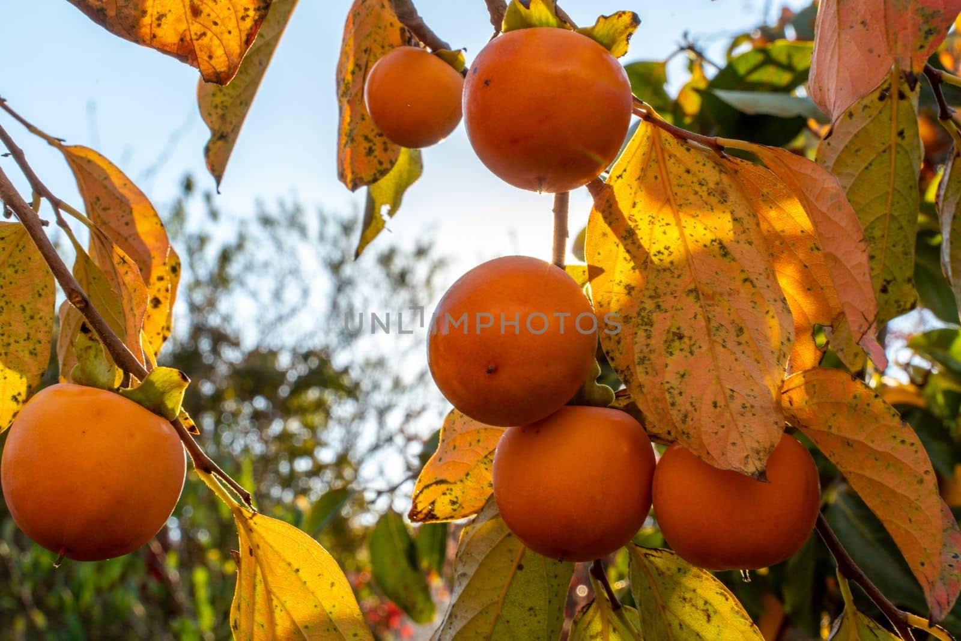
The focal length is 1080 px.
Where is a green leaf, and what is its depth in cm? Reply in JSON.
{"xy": [400, 568], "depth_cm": 87.0}
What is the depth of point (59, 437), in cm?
42.1
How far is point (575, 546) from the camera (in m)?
0.43
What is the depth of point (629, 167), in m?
0.46
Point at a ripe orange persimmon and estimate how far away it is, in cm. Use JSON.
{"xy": [737, 507], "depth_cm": 42.3}
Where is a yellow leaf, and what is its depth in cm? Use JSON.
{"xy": [692, 300], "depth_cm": 42.7}
